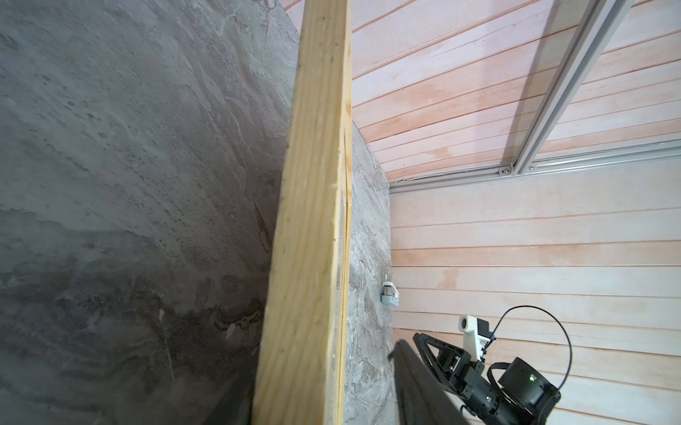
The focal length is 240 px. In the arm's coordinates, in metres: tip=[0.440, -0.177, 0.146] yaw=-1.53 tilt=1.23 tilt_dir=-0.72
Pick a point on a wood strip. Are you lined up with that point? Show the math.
Wood strip: at (294, 397)
Where the gripper would land if lowered straight down: (145, 335)
Gap right in the image ~ -0.035 m (measured in the arm's xy plane; from this camera angle, the point appears right of the landing spot)
Gap up in the image ~ -0.002 m
Image right, in the arm's axes = (cos(yaw), sin(yaw)) = (cos(-1.53), sin(-1.53)) = (0.041, -0.999)
Image up, in the arm's axes = (-sin(yaw), cos(yaw)) = (0.999, 0.041)
Move = gap right * image right + gap up * image up = -0.035 * (0.041, -0.999) + (-0.002) * (0.999, 0.041) = (-0.003, 0.035) m
Target = tip + move = (0.440, -0.177) + (-0.003, 0.035) = (0.437, -0.142) m
Distance to move = sqrt((-0.003)**2 + 0.035**2) = 0.035 m
Lined up (within 0.02 m)? 0.035 >= 0.02, so no
